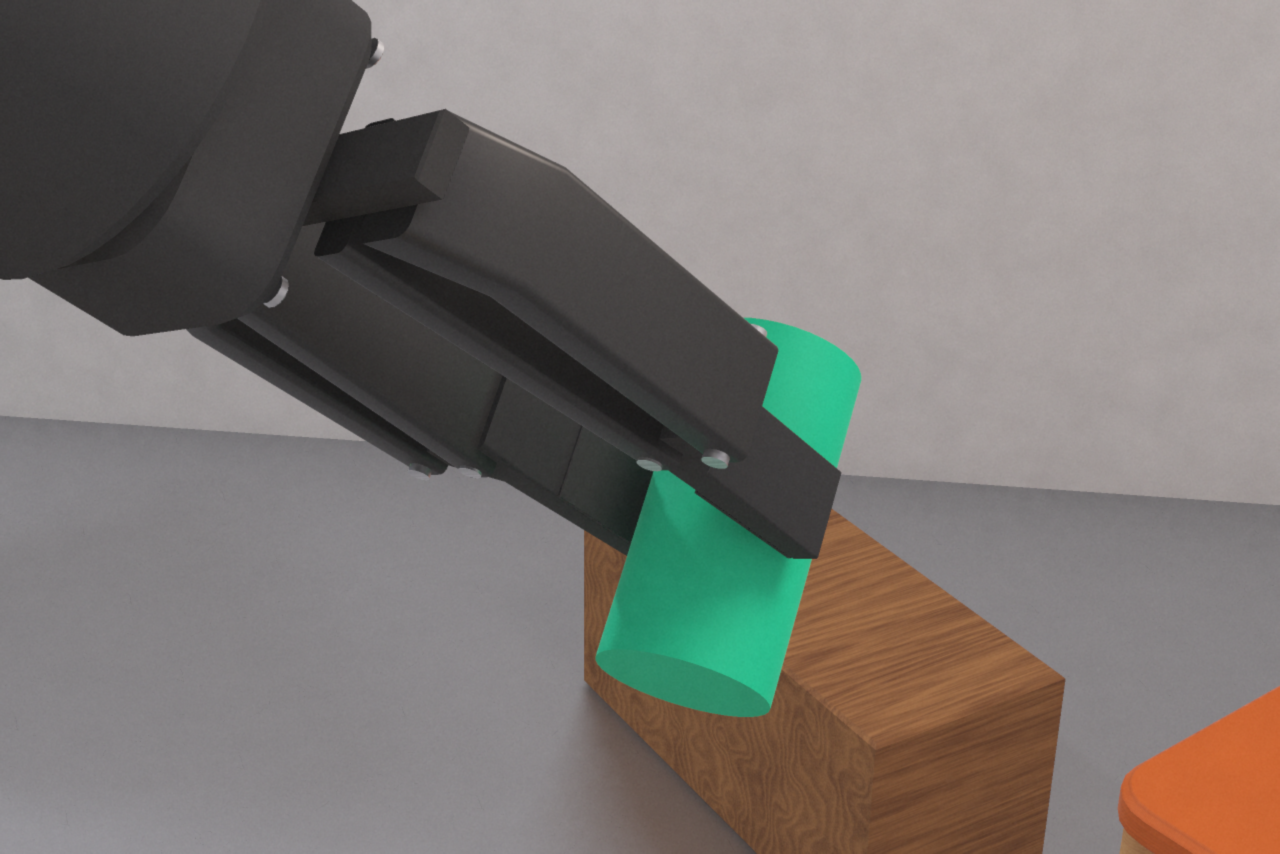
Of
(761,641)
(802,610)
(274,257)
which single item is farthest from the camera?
(802,610)

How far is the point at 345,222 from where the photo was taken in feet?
0.975

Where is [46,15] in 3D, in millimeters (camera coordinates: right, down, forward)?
(-75, -52, 250)

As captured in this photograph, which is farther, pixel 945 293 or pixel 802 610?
pixel 945 293

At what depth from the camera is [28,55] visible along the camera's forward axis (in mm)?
251

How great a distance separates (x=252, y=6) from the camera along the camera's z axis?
0.886 feet

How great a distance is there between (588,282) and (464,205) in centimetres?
2.4

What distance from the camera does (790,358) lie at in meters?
0.382

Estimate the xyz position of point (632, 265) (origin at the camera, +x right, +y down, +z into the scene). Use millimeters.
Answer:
(-1, -25, 308)

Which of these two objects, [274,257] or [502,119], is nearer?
[274,257]

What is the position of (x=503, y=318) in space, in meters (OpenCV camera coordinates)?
(-0.022, -0.017, 0.313)

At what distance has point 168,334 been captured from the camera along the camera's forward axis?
8.710 ft

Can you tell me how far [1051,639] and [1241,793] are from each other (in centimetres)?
100.1

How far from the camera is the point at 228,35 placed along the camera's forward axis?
26.6 centimetres

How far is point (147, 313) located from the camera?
11.58 inches

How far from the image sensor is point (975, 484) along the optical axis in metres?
2.602

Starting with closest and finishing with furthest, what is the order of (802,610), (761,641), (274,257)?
1. (274,257)
2. (761,641)
3. (802,610)

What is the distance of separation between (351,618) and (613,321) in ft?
6.664

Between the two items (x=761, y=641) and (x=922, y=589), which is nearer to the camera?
(x=761, y=641)

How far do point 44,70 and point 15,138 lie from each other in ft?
0.033

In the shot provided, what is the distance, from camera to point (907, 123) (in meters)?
2.393

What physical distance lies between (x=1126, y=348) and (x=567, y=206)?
2.281m

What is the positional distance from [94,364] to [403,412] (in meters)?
2.443
